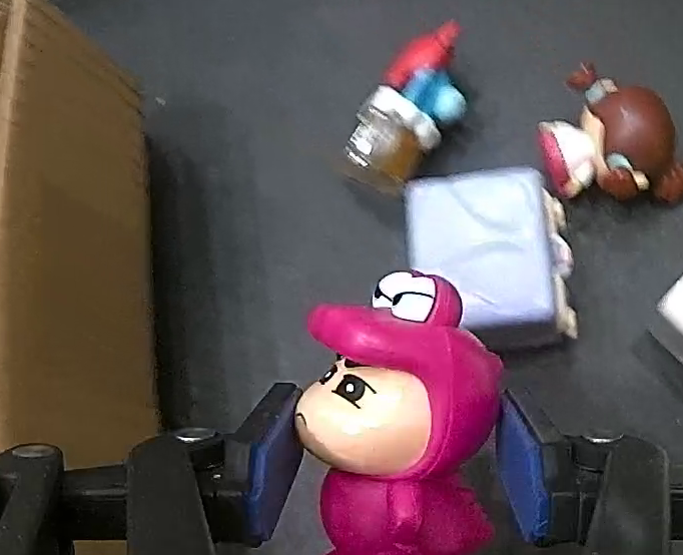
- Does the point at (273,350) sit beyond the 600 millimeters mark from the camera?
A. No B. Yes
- A.
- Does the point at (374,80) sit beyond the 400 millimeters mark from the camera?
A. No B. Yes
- A.
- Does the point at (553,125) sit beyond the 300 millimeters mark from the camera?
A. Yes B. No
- B.
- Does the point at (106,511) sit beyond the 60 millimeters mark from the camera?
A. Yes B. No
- A.
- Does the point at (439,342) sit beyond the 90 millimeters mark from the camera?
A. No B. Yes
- B.
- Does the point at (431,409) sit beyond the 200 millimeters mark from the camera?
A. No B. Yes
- A.
